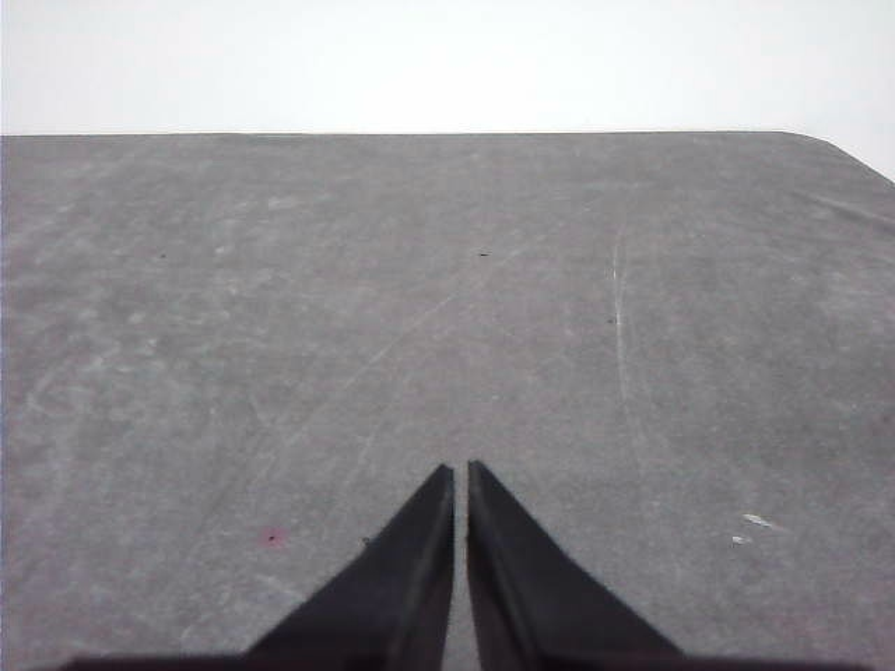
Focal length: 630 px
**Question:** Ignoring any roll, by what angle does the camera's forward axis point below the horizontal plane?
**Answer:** Approx. 34 degrees.

